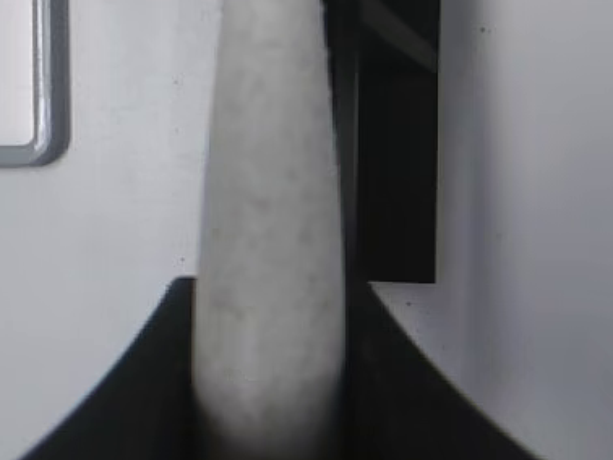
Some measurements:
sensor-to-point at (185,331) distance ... 9.8 cm
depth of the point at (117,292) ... 30.3 cm
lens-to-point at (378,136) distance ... 28.6 cm
